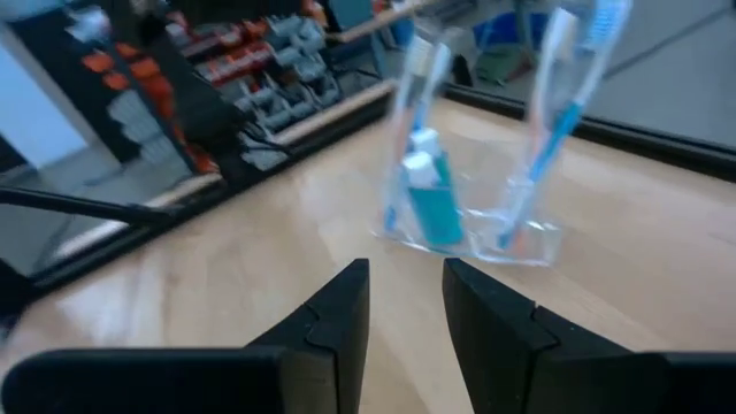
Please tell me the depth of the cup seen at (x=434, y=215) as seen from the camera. 13 inches
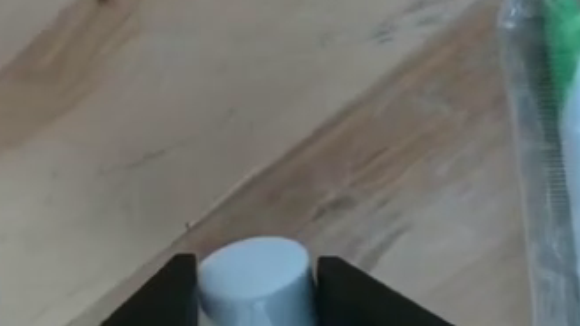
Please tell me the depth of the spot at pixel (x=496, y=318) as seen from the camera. 5 inches
